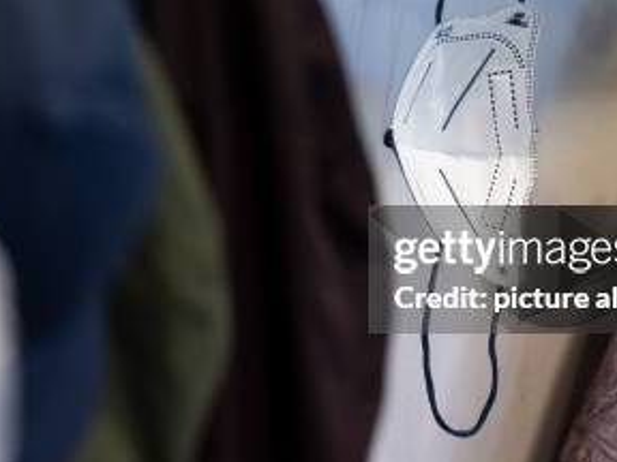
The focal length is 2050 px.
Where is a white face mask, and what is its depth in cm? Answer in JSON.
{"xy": [470, 118], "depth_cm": 127.0}
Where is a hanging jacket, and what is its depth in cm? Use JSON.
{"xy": [18, 101], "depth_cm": 82.4}
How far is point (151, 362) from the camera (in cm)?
90.6
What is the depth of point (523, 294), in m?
1.36
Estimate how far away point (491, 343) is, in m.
1.35
